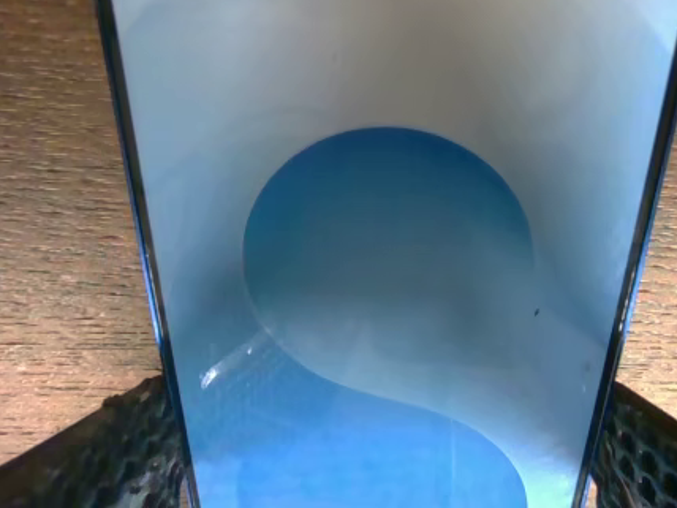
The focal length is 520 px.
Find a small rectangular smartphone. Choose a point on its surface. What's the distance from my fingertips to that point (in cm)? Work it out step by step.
Where the fingertips would meet: at (397, 406), depth ≈ 9.5 cm
Small rectangular smartphone: at (396, 97), depth ≈ 6.8 cm
Forward = object depth - fingertip depth = 6.8 - 9.5 = -2.7 cm
Right of the fingertips ≈ 0.0 cm
Down from the fingertips ≈ -5.0 cm
Total distance = √(forward² + right² + down²) = √((-2.7)² + 0.0² + (-5.0)²) = 5.7 cm
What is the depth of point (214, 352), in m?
0.079
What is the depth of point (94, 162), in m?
0.087
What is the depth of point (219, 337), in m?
0.078
